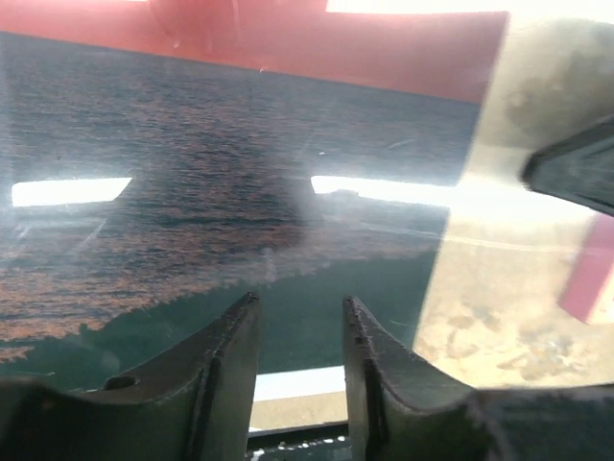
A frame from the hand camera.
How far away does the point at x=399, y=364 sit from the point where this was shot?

~8.3 cm

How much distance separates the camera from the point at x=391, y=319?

~20.8 cm

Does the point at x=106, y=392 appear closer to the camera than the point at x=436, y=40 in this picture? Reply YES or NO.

YES

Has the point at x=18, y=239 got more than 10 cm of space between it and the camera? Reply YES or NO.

YES

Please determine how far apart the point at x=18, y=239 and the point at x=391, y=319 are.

~16.1 cm

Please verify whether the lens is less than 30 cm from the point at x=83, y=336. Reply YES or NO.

YES

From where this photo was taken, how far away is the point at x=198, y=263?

~16.5 cm

